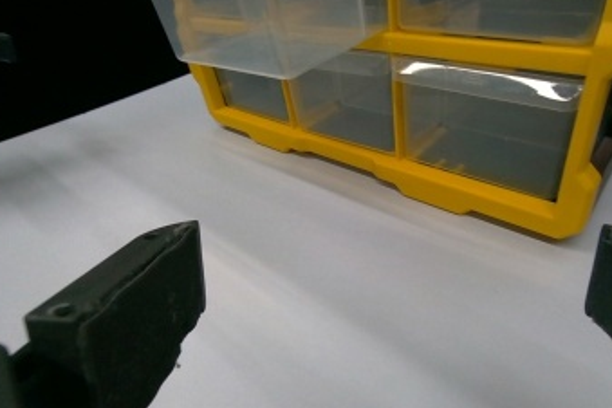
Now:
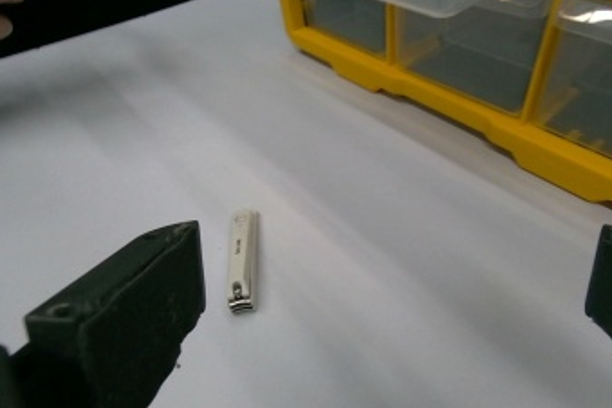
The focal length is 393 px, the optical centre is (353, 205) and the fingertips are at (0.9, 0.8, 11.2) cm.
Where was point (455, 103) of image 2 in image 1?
[347, 151]
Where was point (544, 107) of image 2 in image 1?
[413, 144]
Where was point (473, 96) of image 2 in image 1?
[360, 143]
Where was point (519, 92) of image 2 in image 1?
[390, 135]
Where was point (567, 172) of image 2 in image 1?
[438, 193]
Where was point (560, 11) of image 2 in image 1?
[395, 69]
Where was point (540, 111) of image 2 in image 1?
[410, 147]
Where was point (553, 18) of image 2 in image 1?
[394, 75]
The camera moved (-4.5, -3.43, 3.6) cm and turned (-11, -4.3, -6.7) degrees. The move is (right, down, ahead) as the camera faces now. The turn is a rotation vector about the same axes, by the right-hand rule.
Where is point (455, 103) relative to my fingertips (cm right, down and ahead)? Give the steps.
In image 1: (347, 151)
Lens distortion: small
With the camera's turn undone = (347, 151) rotated by (11, 4.3, 6.7) degrees = (388, 72)
Disparity in x = 388 − 455 = -67 px
Pixels from centre = 388 − 353 = 35 px
Depth = (focal length × move right − pixels from centre × move ahead) / disparity = (393 × (-4.5) − 35 × 3.6) / (-67) = (-1768.5 − 126) / (-67) = -1894.5 / (-67) = 28.3 cm
Right of the camera = (x − centre x) × depth / focal length = (455 − 353) × 28.3 / 393 = 7.3 cm
Down from the camera = (y − centre y) × depth / focal length = (103 − 205) × 28.3 / 393 = -7.3 cm
From the fingertips = (right, down, depth) − fingertips = (7.3, -7.3, 28.3) − (0.9, 0.8, 11.2) = (6.4, -8.1, 17.1) cm
Between the fingers? no
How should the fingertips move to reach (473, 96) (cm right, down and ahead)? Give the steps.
In image 1: (360, 143)
Lens distortion: small
With the camera's turn undone = (360, 143) rotated by (11, 4.3, 6.7) degrees = (403, 65)
Disparity in x = 403 − 473 = -70 px
Pixels from centre = 403 − 353 = 50 px
Depth = (focal length × move right − pixels from centre × move ahead) / disparity = (393 × (-4.5) − 50 × 3.6) / (-70) = (-1768.5 − 180) / (-70) = -1948.5 / (-70) = 27.8 cm
Right of the camera = (x − centre x) × depth / focal length = (473 − 353) × 27.8 / 393 = 8.5 cm
Down from the camera = (y − centre y) × depth / focal length = (96 − 205) × 27.8 / 393 = -7.7 cm
From the fingertips = (right, down, depth) − fingertips = (8.5, -7.7, 27.8) − (0.9, 0.8, 11.2) = (7.6, -8.5, 16.6) cm
Between the fingers? no
